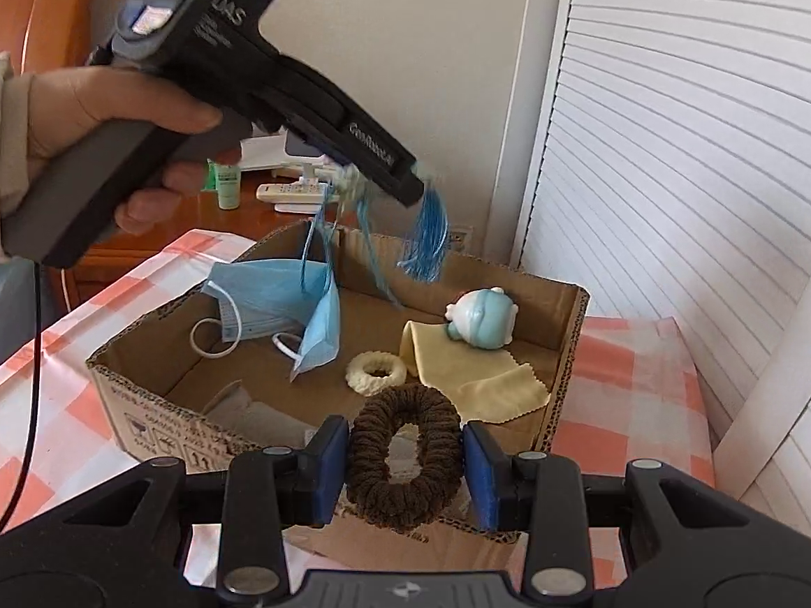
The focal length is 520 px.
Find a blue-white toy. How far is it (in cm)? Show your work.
Pixel: (482, 317)
Endpoints: (446, 319), (515, 319)
Span in the image = 515 - 446 = 69 px
Real span ~ 5.5 cm
Depth = focal length * real span / span in the image = 520 * 5.5 / 69 = 41.4 cm
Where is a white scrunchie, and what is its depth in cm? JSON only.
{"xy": [377, 373], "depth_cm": 37.1}
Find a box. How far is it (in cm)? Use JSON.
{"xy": [159, 425], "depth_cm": 25.3}
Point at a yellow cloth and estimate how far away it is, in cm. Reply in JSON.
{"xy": [466, 373], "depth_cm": 37.9}
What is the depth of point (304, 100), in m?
0.198
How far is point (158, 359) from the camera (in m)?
0.319
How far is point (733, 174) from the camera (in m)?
0.400
